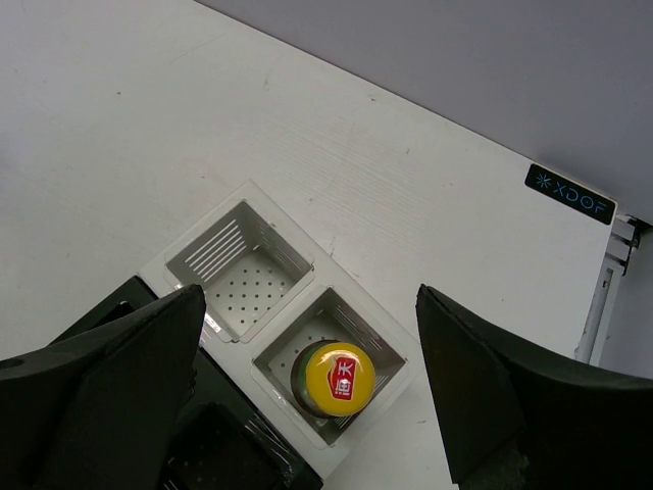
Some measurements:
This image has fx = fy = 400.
* **the yellow cap at x=341, y=378 observed depth (millimetres):** 184
* **the yellow cap at x=341, y=378 span across (millimetres):** 32
